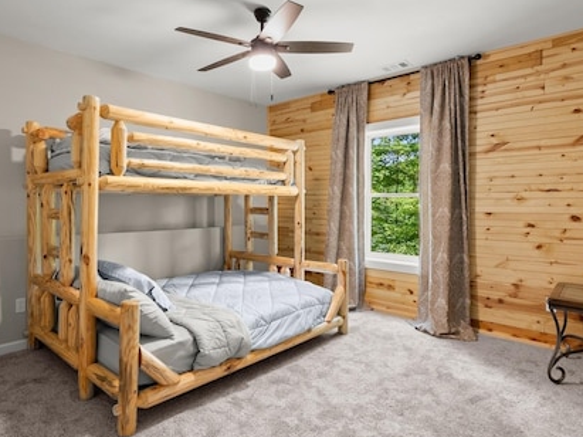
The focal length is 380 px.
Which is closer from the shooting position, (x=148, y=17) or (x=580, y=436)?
(x=580, y=436)

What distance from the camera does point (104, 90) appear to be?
3427 millimetres

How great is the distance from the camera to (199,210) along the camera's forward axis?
168 inches

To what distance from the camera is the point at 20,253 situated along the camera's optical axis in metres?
2.87

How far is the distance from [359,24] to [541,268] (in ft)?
8.11

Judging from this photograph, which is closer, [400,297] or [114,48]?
[114,48]

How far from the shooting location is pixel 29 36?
9.15 feet

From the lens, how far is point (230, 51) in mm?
3304

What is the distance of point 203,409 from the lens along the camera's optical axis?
224 centimetres

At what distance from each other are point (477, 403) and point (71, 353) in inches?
100

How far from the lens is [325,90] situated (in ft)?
15.0

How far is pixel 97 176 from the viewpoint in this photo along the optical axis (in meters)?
2.10

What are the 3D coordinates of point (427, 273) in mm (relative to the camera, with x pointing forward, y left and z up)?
(3831, -1276, -505)

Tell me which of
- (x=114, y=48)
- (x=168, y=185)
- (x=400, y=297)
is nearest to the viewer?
(x=168, y=185)

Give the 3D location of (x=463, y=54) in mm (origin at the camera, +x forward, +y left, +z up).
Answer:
(3534, -1539, 1504)

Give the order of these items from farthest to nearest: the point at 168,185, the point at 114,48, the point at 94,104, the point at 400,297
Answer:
1. the point at 400,297
2. the point at 114,48
3. the point at 168,185
4. the point at 94,104

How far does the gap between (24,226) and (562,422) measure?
12.7 feet

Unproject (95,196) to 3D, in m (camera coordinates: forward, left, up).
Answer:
(2.11, 1.15, 0.13)

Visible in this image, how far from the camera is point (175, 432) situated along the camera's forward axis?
2017 mm

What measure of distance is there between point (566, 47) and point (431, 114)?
108 centimetres

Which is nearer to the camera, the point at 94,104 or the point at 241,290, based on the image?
the point at 94,104

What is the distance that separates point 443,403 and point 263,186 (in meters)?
1.98

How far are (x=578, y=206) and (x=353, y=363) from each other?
2.13 metres
